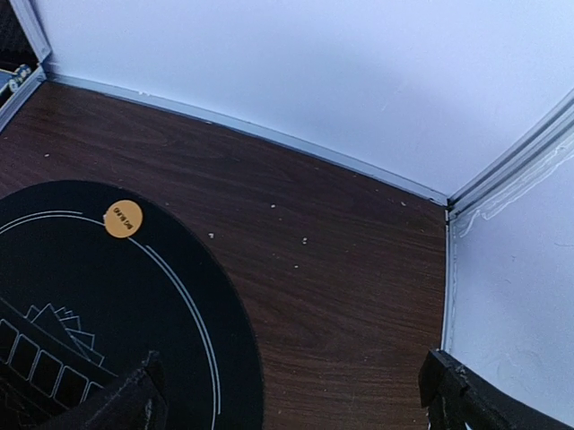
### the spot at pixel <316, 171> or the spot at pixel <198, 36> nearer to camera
the spot at pixel <198, 36>

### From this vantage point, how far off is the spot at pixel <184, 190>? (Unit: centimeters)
about 36.5 cm

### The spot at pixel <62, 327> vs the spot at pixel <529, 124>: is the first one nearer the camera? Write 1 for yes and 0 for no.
1

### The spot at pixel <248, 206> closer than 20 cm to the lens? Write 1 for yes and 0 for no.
0

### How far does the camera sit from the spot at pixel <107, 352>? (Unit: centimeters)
about 25.8 cm

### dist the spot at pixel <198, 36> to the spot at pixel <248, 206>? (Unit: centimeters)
about 23.0 cm

